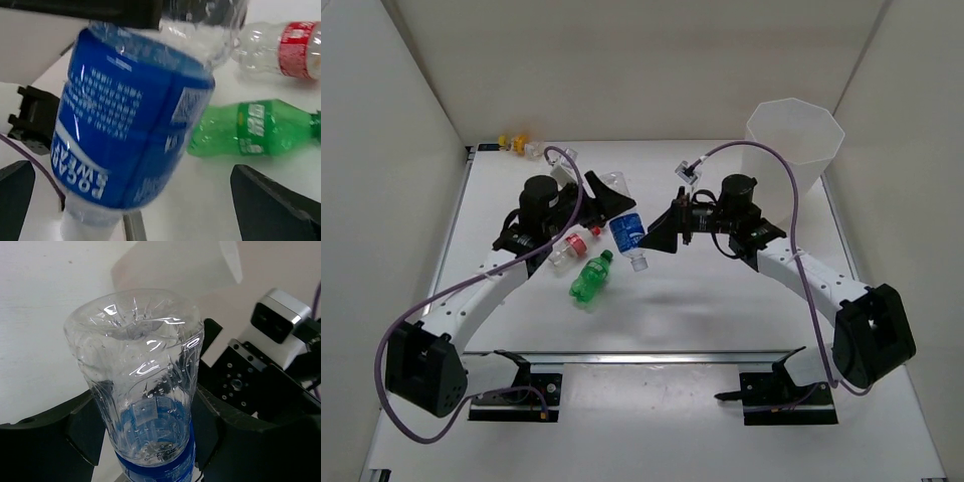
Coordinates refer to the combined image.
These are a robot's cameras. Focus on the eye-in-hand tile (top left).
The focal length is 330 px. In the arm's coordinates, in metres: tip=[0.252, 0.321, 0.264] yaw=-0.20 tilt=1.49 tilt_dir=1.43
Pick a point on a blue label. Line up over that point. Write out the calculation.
Blue label: at (129, 126)
Where the gripper would land: (139, 176)
Error right in the image ≈ 0.010 m (measured in the arm's xy plane; from this camera angle, the point appears left of the landing spot)
Error up in the image ≈ 0.013 m
Image right, in the arm's axes = (cos(yaw), sin(yaw)) = (cos(-0.20), sin(-0.20)) = (0.980, -0.199)
Image up, in the arm's axes = (-sin(yaw), cos(yaw)) = (0.199, 0.980)
Move = error right × image right + error up × image up = 0.010 × (0.980, -0.199) + 0.013 × (0.199, 0.980) = (0.012, 0.011) m
Target = tip + move = (0.252, 0.321) + (0.012, 0.011) = (0.264, 0.332) m
Distance to move = √(0.012² + 0.011²) = 0.016 m
Lined up already (within 0.02 m)? 0.016 < 0.02, so yes
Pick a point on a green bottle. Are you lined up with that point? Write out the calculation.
Green bottle: at (260, 126)
Where the gripper would land: (139, 176)
Error right in the image ≈ 0.013 m
Error up in the image ≈ 0.125 m
Image right, in the arm's axes = (cos(yaw), sin(yaw)) = (cos(-0.20), sin(-0.20)) = (0.980, -0.199)
Image up, in the arm's axes = (-sin(yaw), cos(yaw)) = (0.199, 0.980)
Move = error right × image right + error up × image up = 0.013 × (0.980, -0.199) + 0.125 × (0.199, 0.980) = (0.038, 0.120) m
Target = tip + move = (0.252, 0.321) + (0.038, 0.120) = (0.290, 0.441) m
Distance to move = √(0.038² + 0.120²) = 0.126 m
Lined up (within 0.02 m)? 0.126 ≥ 0.02, so no
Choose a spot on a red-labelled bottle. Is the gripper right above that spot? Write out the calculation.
Red-labelled bottle: at (306, 45)
Where the gripper would land: (139, 176)
Error right in the image ≈ 0.079 m
Error up in the image ≈ 0.195 m
Image right, in the arm's axes = (cos(yaw), sin(yaw)) = (cos(-0.20), sin(-0.20)) = (0.980, -0.199)
Image up, in the arm's axes = (-sin(yaw), cos(yaw)) = (0.199, 0.980)
Move = error right × image right + error up × image up = 0.079 × (0.980, -0.199) + 0.195 × (0.199, 0.980) = (0.116, 0.175) m
Target = tip + move = (0.252, 0.321) + (0.116, 0.175) = (0.368, 0.496) m
Distance to move = √(0.116² + 0.175²) = 0.210 m
Lined up (within 0.02 m)? 0.210 ≥ 0.02, so no
